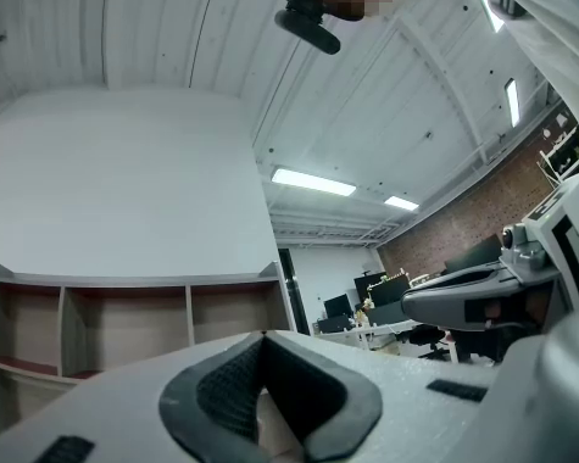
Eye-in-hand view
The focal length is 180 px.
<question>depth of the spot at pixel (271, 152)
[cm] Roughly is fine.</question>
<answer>218</answer>
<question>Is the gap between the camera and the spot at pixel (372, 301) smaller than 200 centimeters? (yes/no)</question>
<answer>no</answer>
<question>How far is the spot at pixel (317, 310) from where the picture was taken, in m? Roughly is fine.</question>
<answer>3.88</answer>
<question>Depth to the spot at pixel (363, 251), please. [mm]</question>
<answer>5849</answer>
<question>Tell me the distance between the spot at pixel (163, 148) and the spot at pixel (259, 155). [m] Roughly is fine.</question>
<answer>1.52</answer>
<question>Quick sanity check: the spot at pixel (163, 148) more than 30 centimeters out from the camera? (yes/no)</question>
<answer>yes</answer>
